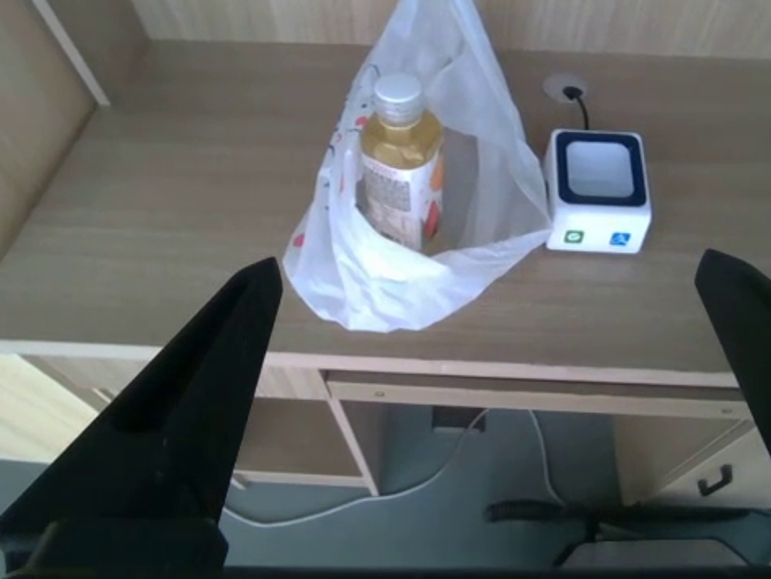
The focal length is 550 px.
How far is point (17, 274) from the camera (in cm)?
51.1
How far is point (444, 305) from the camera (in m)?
0.427
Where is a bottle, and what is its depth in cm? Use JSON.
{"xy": [401, 136], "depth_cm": 40.7}
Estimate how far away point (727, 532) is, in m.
1.075
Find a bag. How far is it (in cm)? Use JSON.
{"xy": [380, 287], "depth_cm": 41.4}
